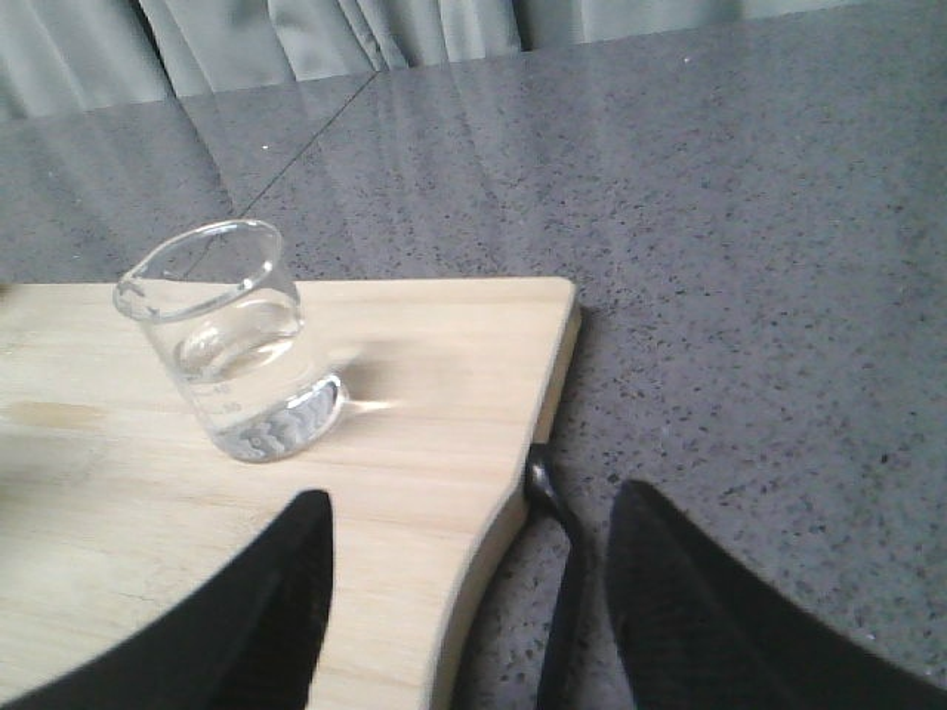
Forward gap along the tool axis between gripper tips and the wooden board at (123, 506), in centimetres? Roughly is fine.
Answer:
Approximately 9 centimetres.
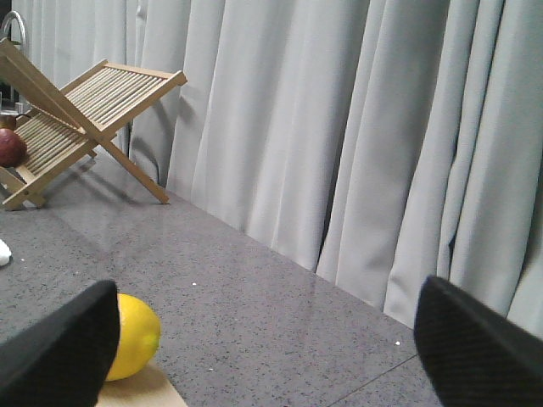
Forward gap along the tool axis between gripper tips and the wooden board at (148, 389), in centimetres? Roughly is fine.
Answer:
Approximately 16 centimetres.
